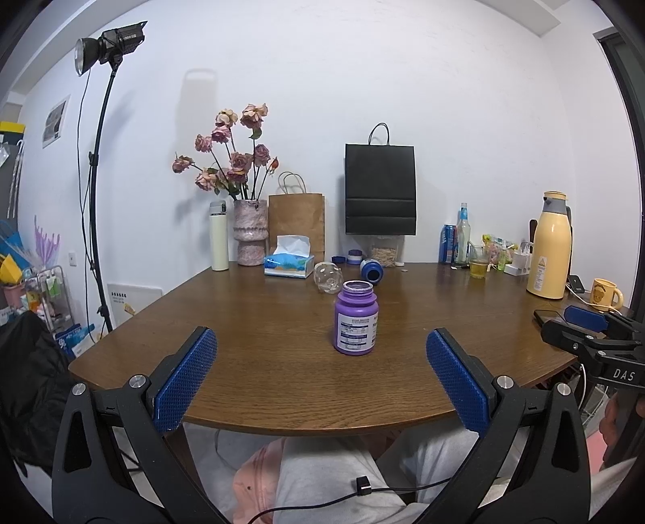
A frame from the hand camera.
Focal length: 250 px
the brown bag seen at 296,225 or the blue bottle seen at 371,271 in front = The blue bottle.
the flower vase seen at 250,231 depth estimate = 83.2 cm.
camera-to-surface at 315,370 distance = 29.8 cm.
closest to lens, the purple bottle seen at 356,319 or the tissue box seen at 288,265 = The purple bottle.
